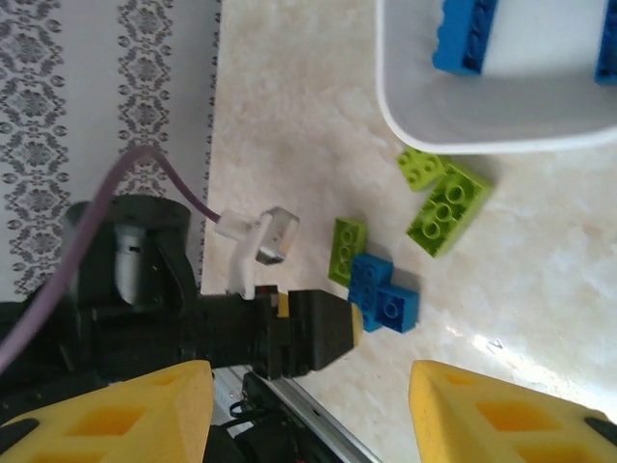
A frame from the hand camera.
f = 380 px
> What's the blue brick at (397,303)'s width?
Measured across, the blue brick at (397,303) comes to 0.034 m.
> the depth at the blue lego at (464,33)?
The blue lego at (464,33) sits 0.236 m from the camera.
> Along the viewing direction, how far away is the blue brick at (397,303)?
From the look of it, the blue brick at (397,303) is 0.316 m from the camera.
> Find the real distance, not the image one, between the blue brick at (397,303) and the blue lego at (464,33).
The Euclidean distance from the blue brick at (397,303) to the blue lego at (464,33) measures 0.201 m.
